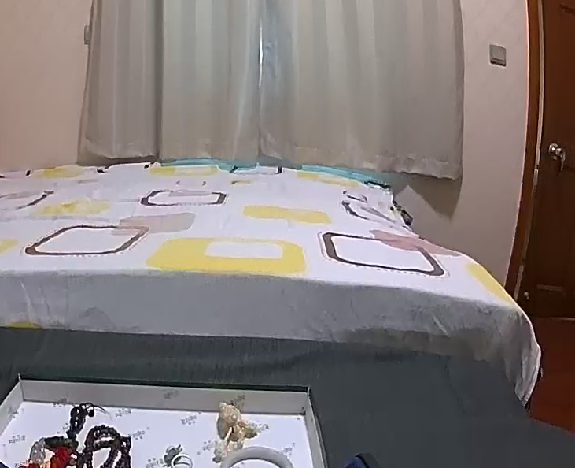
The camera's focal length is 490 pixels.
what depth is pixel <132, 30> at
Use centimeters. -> About 192.8 cm.
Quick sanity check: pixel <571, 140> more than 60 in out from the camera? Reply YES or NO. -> YES
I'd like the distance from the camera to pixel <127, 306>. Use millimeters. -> That's 707 mm.
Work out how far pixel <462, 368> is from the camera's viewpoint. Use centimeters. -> About 66.6 cm.
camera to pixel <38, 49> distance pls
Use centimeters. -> I'd estimate 198.2 cm.
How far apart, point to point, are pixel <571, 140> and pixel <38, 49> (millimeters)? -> About 2571 mm, straight-line.
